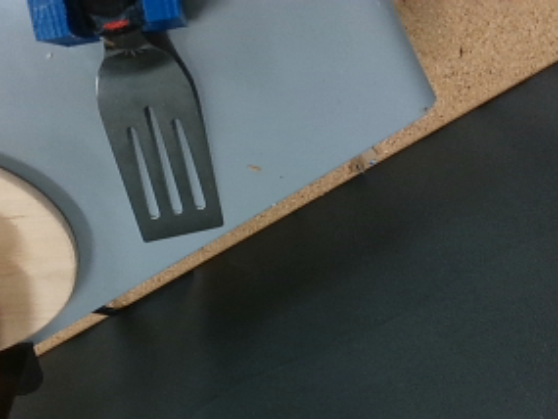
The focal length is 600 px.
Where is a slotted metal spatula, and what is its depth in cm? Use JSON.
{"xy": [149, 104], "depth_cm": 26.6}
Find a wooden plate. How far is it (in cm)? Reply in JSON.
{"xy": [10, 232], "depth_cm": 27.5}
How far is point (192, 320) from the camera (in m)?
0.552
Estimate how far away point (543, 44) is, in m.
0.539
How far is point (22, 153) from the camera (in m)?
0.274
